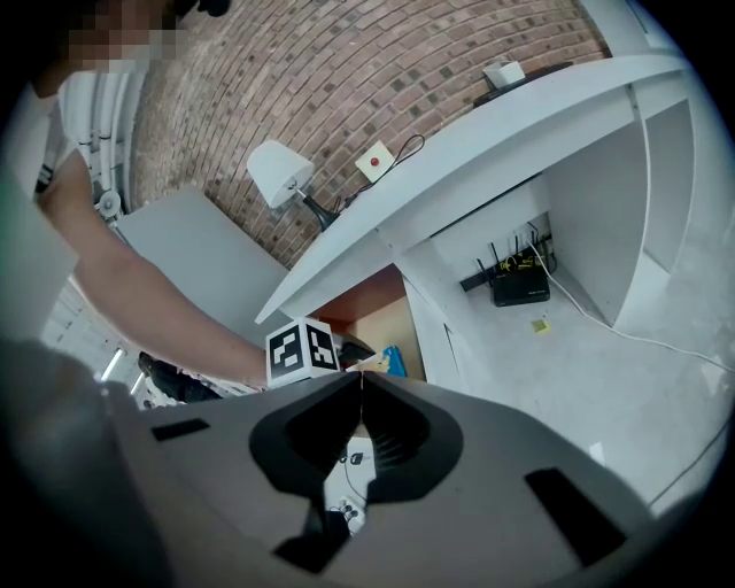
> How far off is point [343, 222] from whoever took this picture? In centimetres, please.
33 cm
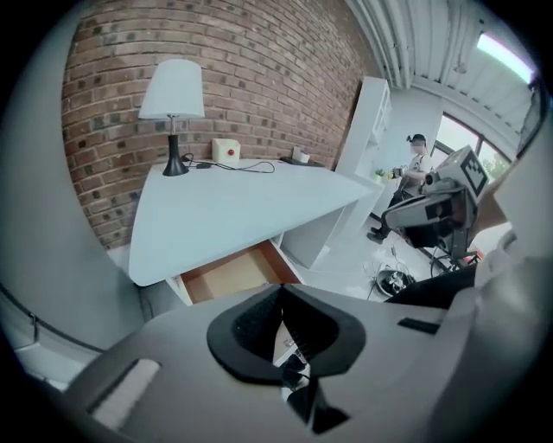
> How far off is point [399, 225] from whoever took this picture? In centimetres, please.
15 cm
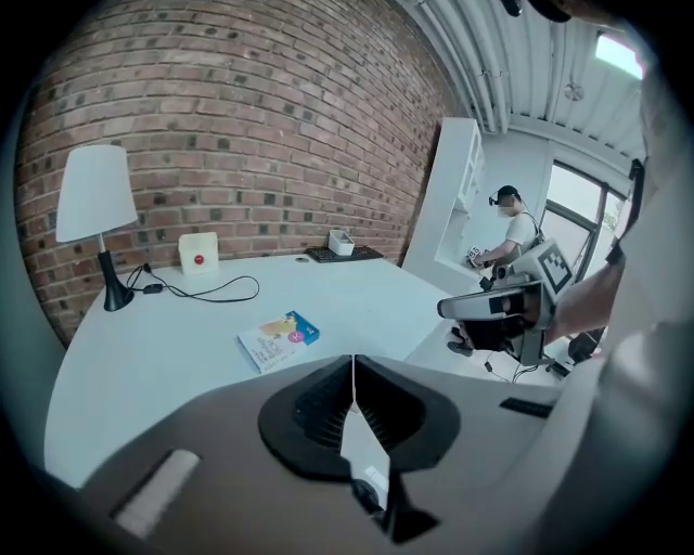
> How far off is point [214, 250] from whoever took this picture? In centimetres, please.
42 cm
